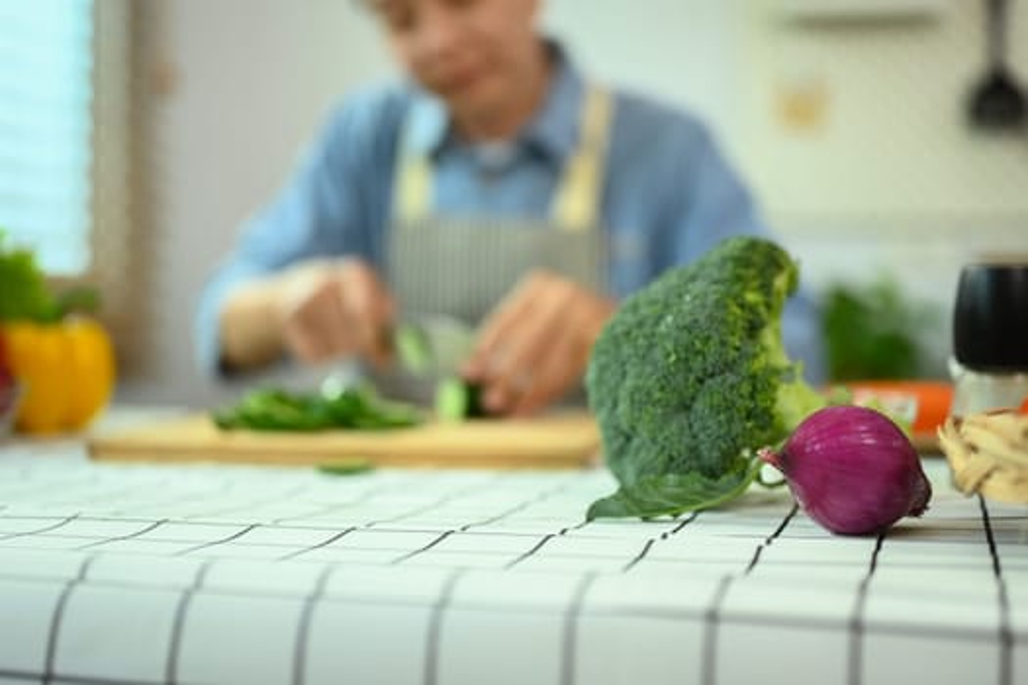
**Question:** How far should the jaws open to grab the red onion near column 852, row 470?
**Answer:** Around 0.06 meters

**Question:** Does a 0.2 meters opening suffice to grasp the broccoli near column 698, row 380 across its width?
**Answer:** Yes

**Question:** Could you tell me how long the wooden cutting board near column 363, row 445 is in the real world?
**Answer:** Around 0.34 meters

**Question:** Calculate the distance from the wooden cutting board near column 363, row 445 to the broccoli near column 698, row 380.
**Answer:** Around 0.36 meters

